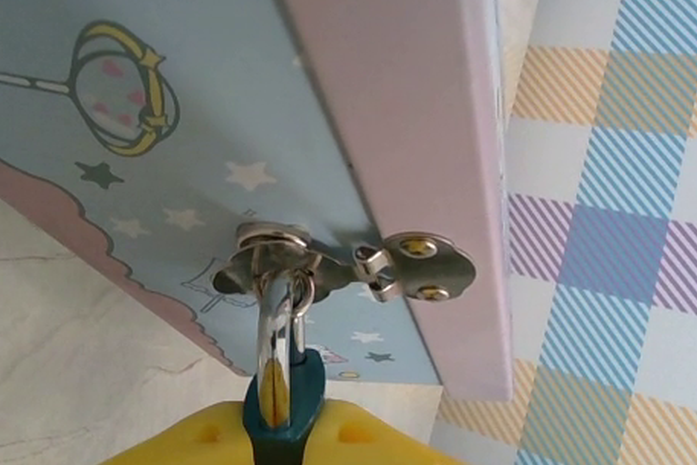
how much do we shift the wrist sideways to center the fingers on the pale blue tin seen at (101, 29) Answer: Roughly 1.8 cm to the left for the pale blue tin seen at (101, 29).
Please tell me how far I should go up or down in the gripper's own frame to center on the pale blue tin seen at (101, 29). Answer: Should be 6.3 cm up.
